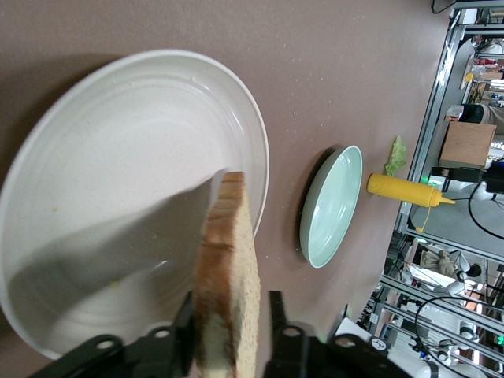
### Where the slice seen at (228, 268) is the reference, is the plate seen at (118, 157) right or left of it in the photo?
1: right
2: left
2

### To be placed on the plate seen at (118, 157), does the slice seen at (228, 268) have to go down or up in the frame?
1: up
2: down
1

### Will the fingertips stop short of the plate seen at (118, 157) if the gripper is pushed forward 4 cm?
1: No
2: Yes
1

